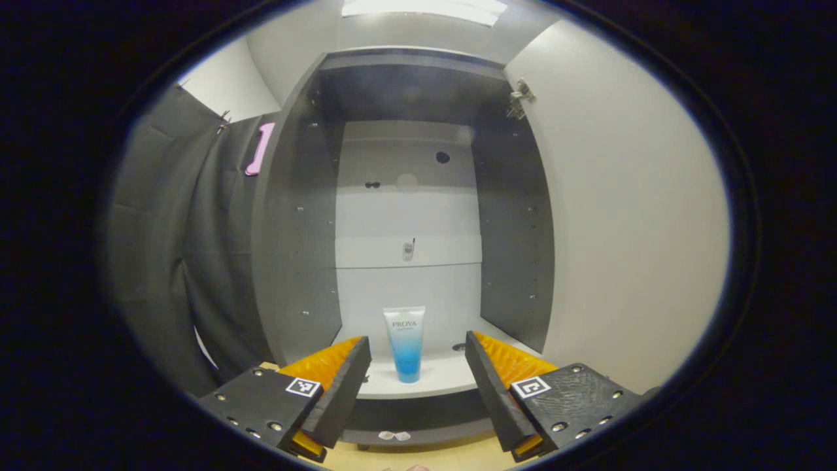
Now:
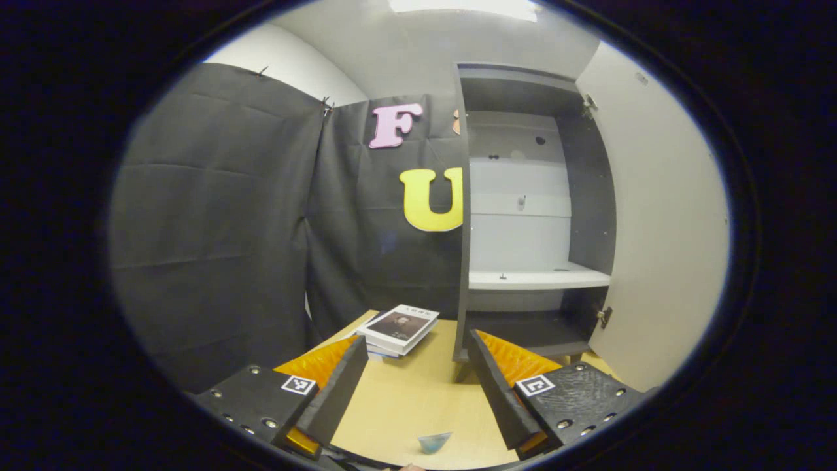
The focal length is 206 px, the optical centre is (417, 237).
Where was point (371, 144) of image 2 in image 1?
[248, 169]
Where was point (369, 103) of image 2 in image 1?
[261, 118]
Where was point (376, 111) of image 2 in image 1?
[263, 128]
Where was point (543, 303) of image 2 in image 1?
hidden
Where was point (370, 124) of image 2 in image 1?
[253, 145]
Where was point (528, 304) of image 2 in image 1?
hidden
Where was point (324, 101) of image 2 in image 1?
[223, 116]
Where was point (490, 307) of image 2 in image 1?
hidden
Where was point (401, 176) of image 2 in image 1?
hidden
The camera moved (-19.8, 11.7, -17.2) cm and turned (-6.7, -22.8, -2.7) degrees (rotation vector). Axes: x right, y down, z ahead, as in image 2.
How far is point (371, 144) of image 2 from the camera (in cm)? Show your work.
In image 1: (248, 169)
Lens distortion: too large to triangulate
Depth: about 105.7 cm
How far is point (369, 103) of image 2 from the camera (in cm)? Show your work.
In image 1: (261, 118)
Lens distortion: too large to triangulate
Depth: about 108.1 cm
